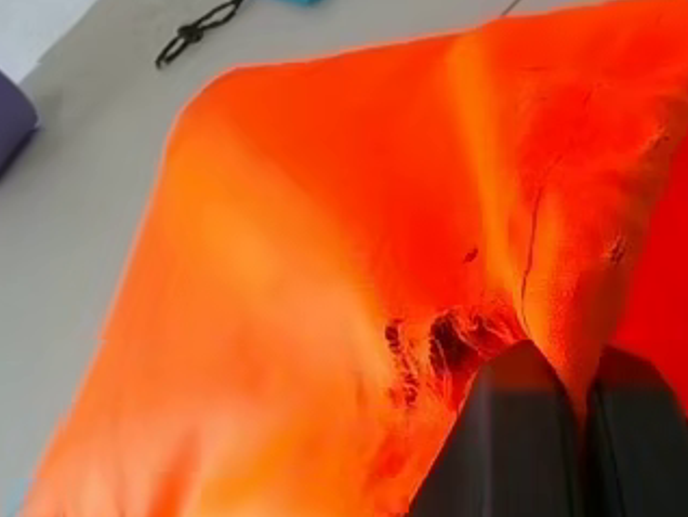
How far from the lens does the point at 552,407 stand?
0.074 metres

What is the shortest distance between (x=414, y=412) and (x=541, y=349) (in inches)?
1.50

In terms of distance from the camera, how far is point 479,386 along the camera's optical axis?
0.078m

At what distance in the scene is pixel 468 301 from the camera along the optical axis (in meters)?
0.111

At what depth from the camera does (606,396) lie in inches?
2.91

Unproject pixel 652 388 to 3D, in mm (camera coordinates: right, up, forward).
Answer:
(28, -12, 74)

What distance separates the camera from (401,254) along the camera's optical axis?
0.420 feet

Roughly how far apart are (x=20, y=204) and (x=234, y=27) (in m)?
0.145

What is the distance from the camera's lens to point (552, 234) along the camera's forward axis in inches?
3.57

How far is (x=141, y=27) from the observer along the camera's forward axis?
0.501 meters

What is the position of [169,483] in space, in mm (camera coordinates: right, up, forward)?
(-39, -51, 198)

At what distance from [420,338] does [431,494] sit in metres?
0.047

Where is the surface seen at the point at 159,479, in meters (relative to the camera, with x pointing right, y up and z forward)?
(-0.042, -0.051, 0.202)

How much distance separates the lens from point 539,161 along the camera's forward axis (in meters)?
0.106

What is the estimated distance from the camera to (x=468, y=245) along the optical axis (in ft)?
0.386

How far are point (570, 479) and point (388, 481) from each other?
0.056 metres
